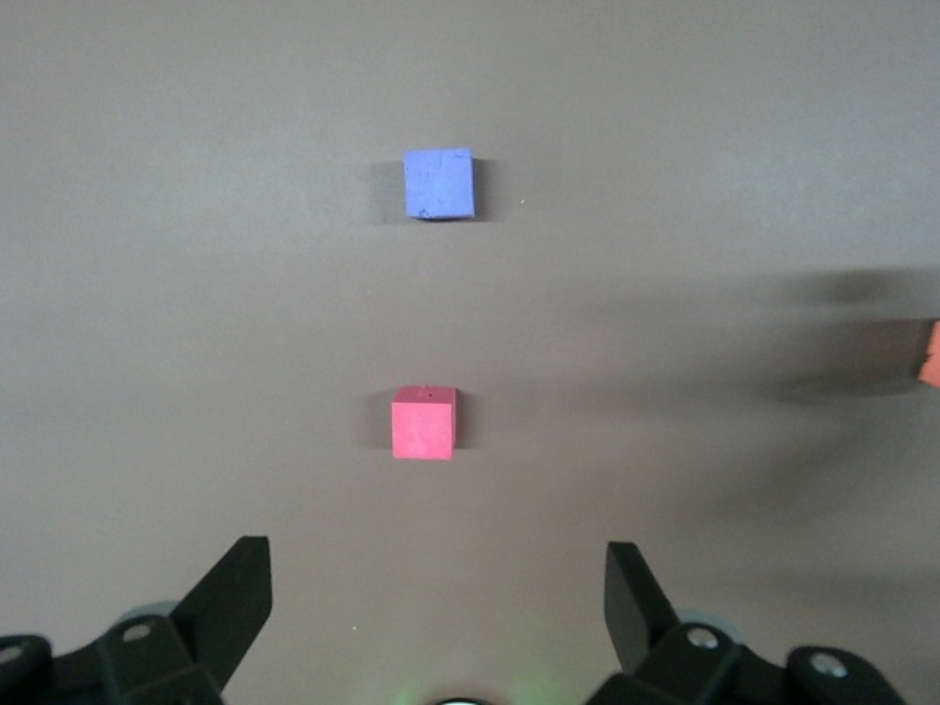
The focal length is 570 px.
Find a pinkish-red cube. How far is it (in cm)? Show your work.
Position in the image: (423, 423)
Edge pixels: (424, 387), (424, 458)
Size in pixels = 458 - 387 = 71 px
True size ≈ 7.6 cm
Depth = focal length * true size / size in pixels = 570 * 7.6 / 71 = 61.0 cm
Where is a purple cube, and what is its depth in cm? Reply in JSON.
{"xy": [441, 185], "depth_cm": 51.5}
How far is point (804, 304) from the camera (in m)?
0.586
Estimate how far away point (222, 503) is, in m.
0.651
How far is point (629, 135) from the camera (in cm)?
55.6
